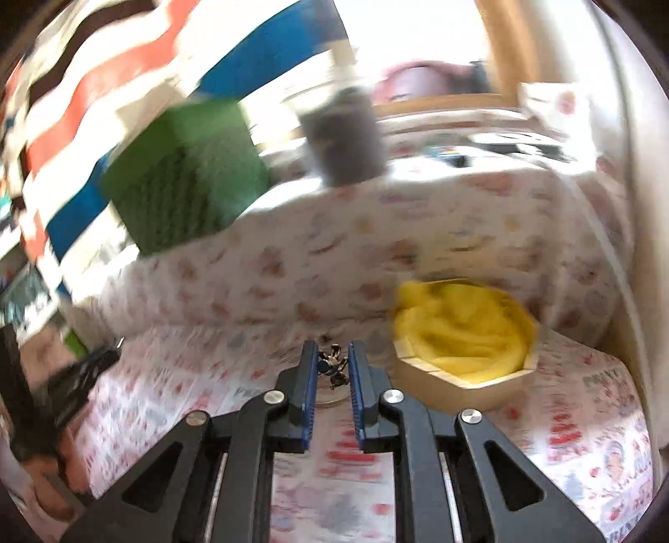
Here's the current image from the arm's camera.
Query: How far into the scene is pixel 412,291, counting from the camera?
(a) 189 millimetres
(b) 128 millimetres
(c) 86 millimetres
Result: a
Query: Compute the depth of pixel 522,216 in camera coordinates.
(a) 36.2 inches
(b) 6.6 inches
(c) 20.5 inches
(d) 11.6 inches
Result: b
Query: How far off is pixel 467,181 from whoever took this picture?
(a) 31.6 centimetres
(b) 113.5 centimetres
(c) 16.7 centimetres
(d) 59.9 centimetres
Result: c
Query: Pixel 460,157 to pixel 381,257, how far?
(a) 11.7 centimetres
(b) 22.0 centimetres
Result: a
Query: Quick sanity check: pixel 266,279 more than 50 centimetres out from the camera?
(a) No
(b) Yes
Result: a
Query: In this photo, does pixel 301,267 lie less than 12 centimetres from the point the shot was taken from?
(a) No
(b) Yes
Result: a
